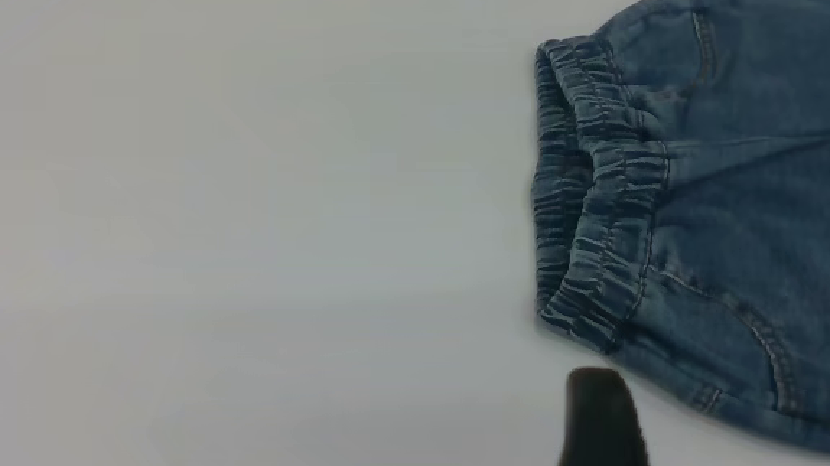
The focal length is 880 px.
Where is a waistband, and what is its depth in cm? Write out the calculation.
Pixel: (592, 241)
Endpoints: (533, 193), (658, 196)
Size in pixels = sqrt((658 - 533)**2 + (196 - 193)**2) = 125 px
Actual size ~ 7.5 cm
Depth = focal length * actual size / size in pixels = 880 * 7.5 / 125 = 52.8 cm
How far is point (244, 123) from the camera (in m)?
0.581
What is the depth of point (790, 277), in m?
0.500
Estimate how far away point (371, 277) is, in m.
0.510
